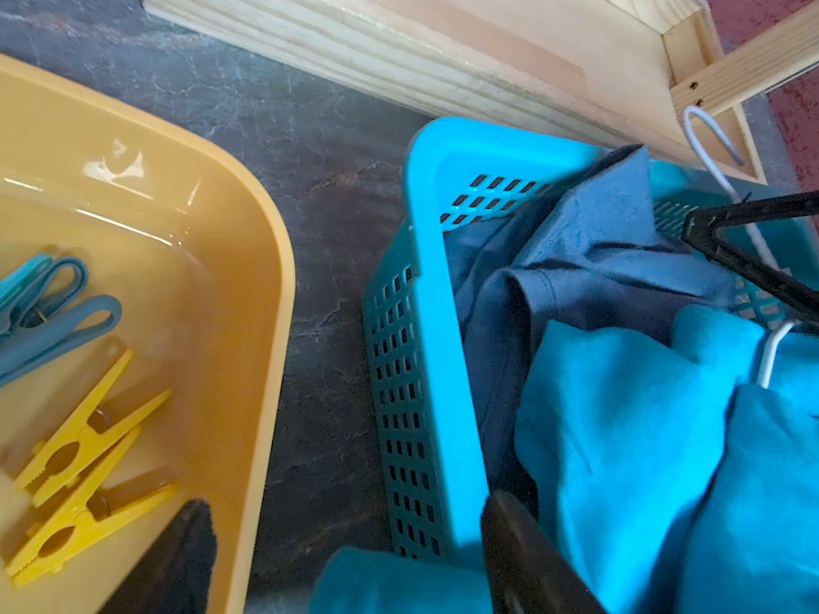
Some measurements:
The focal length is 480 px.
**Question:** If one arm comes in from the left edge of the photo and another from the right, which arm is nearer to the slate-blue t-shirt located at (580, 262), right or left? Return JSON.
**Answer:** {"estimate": "right"}

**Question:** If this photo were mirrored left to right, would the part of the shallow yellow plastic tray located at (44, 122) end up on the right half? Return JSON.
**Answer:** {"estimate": "yes"}

